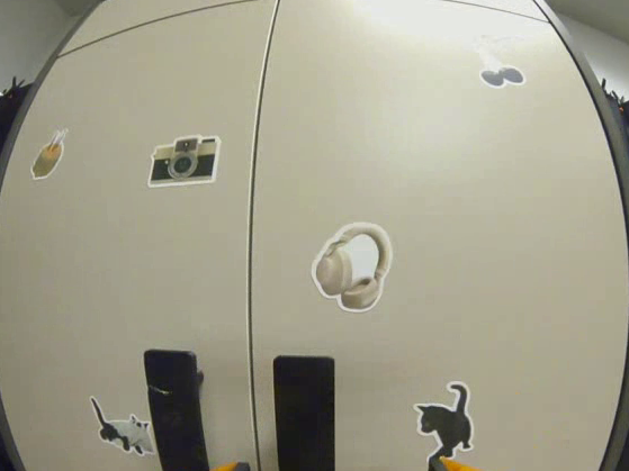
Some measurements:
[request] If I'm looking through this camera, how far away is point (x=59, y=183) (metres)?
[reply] Approximately 0.253m.
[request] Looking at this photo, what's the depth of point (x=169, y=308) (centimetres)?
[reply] Approximately 21.5cm.
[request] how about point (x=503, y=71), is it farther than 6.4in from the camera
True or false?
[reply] True.
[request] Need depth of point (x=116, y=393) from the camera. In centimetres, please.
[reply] Approximately 20.4cm.
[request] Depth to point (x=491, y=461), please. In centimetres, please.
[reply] Approximately 16.8cm.
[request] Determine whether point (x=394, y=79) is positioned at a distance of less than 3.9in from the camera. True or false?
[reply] False.
